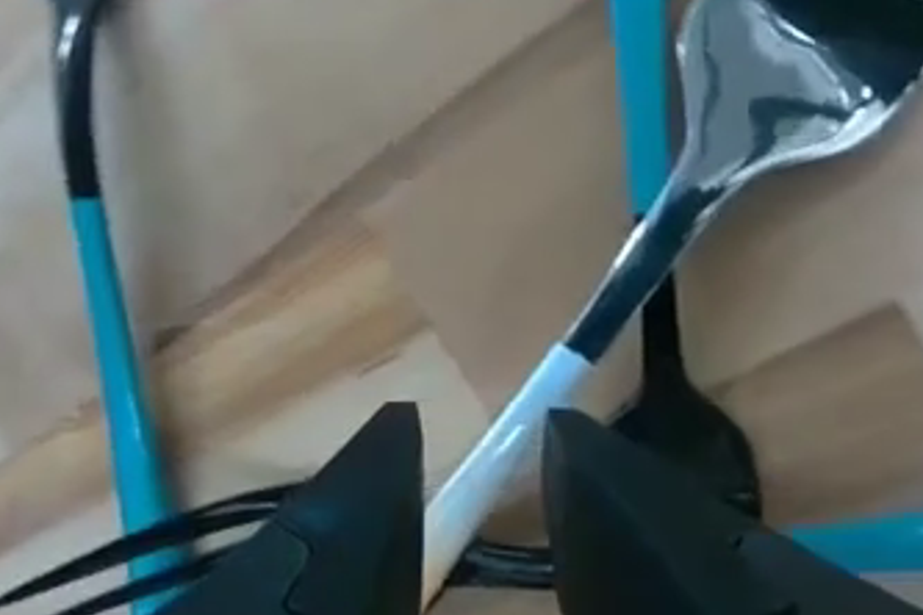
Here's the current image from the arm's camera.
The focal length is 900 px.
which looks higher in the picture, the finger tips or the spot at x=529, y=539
In the picture, the finger tips appear higher than the spot at x=529, y=539.
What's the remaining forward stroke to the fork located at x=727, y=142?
That'd be 0.8 centimeters.
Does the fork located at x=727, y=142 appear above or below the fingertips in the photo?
In the photo, the fork located at x=727, y=142 is above the fingertips.
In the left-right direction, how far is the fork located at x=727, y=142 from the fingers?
2.8 centimeters right, more or less.
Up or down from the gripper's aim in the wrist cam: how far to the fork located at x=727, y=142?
Around 3.6 centimeters up, I think.
